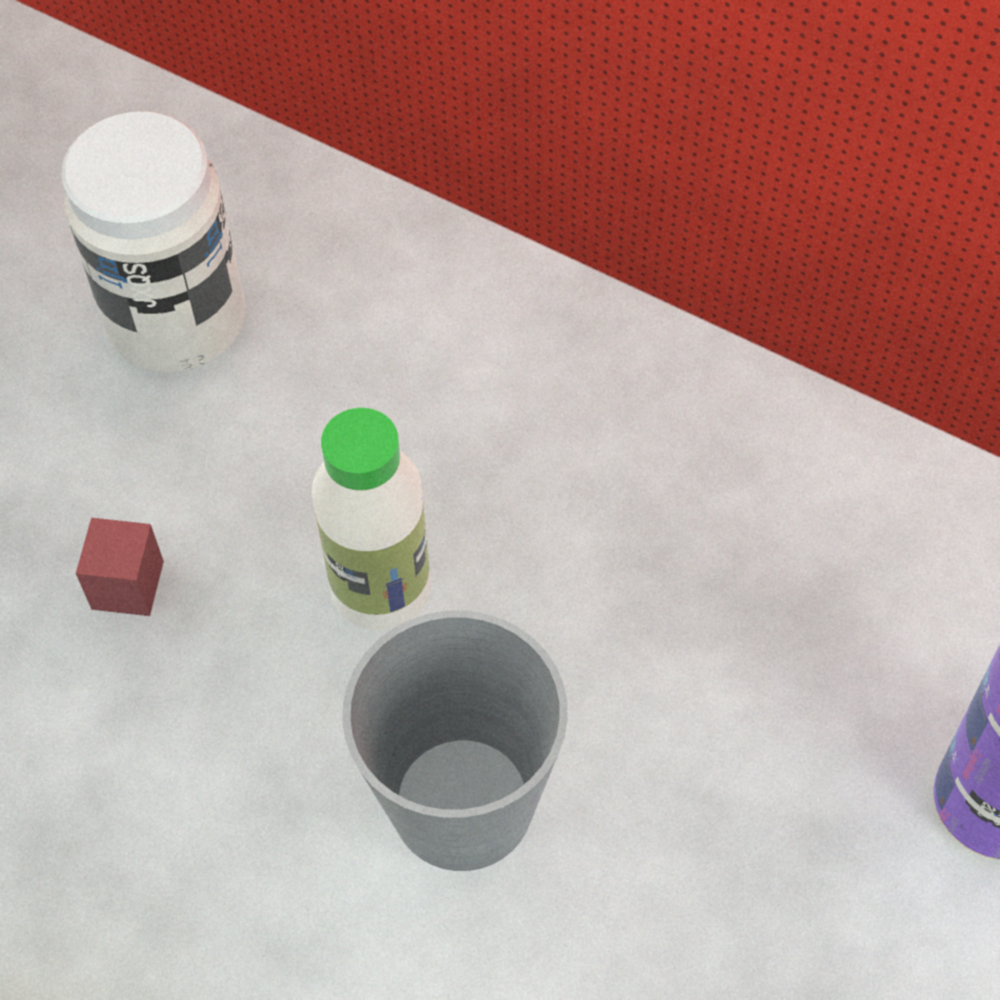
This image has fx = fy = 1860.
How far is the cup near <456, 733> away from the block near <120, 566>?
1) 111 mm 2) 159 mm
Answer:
2) 159 mm
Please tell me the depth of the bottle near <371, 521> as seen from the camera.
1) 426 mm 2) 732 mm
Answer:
2) 732 mm
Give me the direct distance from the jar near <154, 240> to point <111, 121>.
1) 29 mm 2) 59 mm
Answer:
2) 59 mm
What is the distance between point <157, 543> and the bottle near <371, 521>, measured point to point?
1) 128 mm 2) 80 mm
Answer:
1) 128 mm
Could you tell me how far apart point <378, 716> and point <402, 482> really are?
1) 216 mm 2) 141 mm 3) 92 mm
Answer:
3) 92 mm
